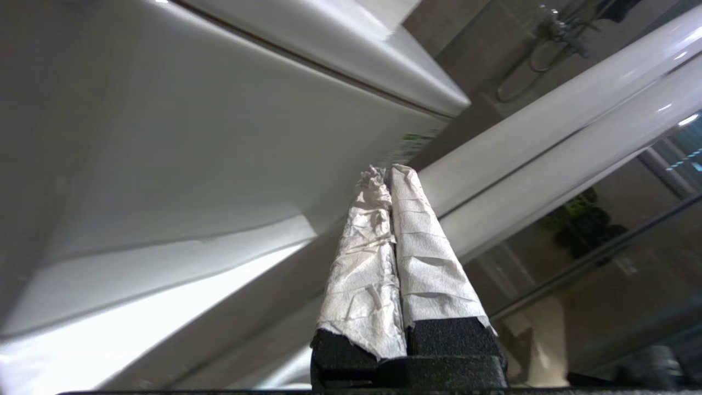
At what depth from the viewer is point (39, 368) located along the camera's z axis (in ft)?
0.914

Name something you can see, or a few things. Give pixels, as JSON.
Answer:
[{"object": "white tank", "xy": [220, 136]}]

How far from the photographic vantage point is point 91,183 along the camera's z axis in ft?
0.636
